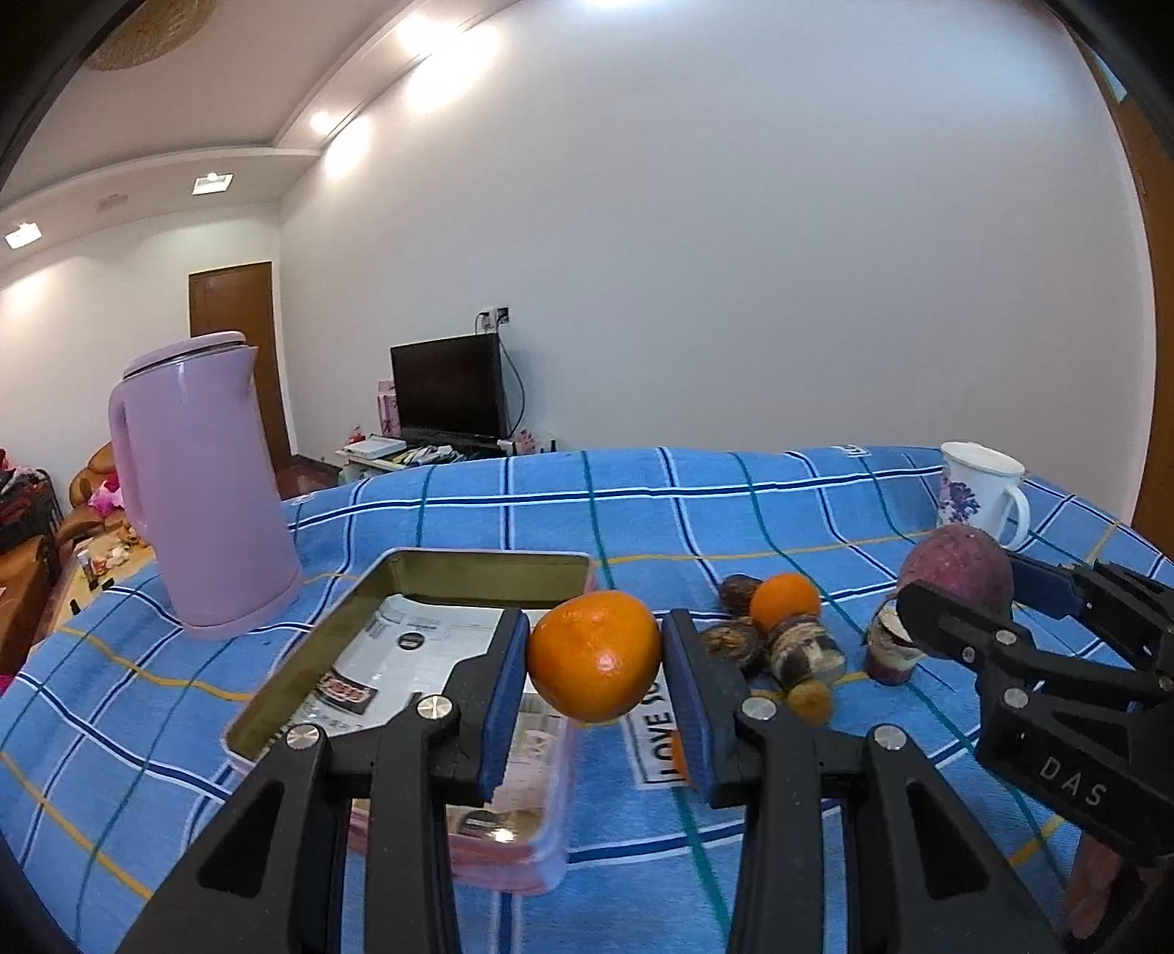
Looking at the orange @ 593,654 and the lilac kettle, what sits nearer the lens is the orange.
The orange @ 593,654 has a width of 0.035 m.
